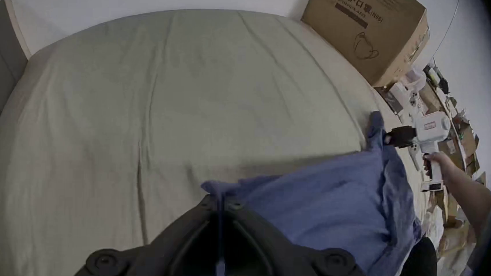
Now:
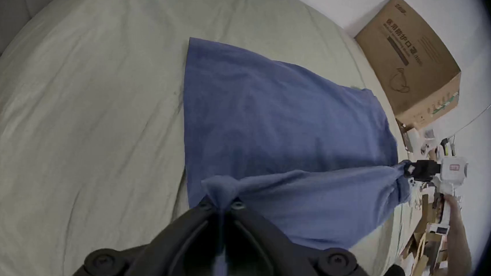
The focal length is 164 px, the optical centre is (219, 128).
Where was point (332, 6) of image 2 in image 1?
out of view
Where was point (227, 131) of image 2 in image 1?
hidden
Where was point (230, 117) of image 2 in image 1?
hidden
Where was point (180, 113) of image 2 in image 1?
hidden
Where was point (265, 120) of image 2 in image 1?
hidden
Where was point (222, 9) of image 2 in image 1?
[135, 85]
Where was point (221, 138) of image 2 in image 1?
hidden
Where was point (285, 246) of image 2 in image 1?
on the gripper
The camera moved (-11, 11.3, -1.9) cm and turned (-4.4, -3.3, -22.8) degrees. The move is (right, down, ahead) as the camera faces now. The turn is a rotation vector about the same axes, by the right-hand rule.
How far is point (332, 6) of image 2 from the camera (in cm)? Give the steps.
Match in image 1: out of view, so can't triangulate
Depth ≈ 59.8 cm
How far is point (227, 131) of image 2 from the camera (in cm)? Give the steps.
Match in image 1: hidden, so can't triangulate
Depth ≈ 19.1 cm
